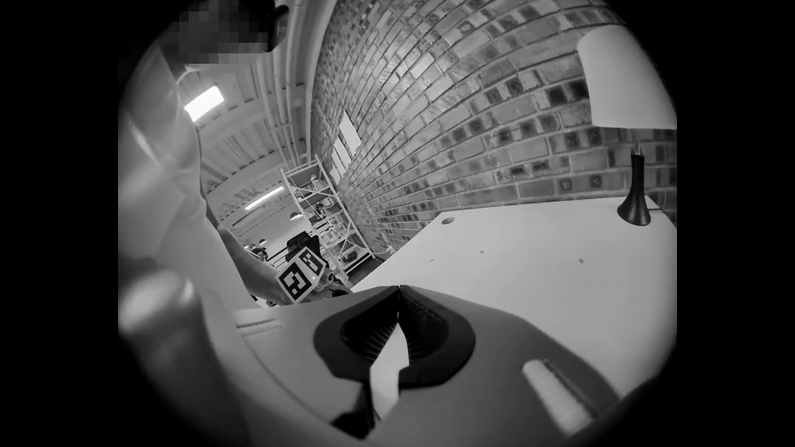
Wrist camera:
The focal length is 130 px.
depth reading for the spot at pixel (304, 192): 6 feet
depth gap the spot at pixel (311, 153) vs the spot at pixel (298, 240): 2 feet
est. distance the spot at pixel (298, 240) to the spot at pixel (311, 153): 6 feet
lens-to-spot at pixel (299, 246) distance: 5 feet
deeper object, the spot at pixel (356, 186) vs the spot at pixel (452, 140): the spot at pixel (356, 186)
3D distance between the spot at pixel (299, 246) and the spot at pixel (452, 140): 6 feet
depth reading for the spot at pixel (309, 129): 5 feet
